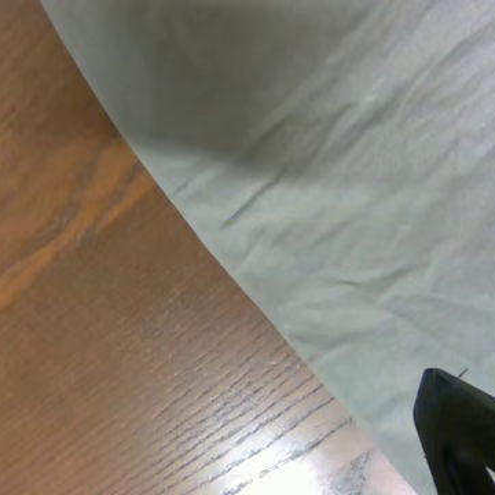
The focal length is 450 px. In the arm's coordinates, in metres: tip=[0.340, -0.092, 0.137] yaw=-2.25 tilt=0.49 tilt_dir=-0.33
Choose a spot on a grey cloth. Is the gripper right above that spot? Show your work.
Grey cloth: pixel (384, 142)
Where the gripper would land: (243, 318)
Error right in the image ≈ 0.068 m
Error up in the image ≈ 0.087 m
Image right, in the arm's axes = (cos(yaw), sin(yaw)) = (cos(-2.25), sin(-2.25)) = (-0.628, -0.778)
Image up, in the arm's axes = (-sin(yaw), cos(yaw)) = (0.778, -0.628)
Move = error right · image right + error up · image up = 0.068 · (-0.628, -0.778) + 0.087 · (0.778, -0.628) = (0.025, -0.108) m
Goal = tip + move = (0.340, -0.092) + (0.025, -0.108) = (0.365, -0.200) m
Distance to move = √(0.025² + (-0.108)²) = 0.111 m
Lined up (within 0.02 m)? 0.111 ≥ 0.02, so no
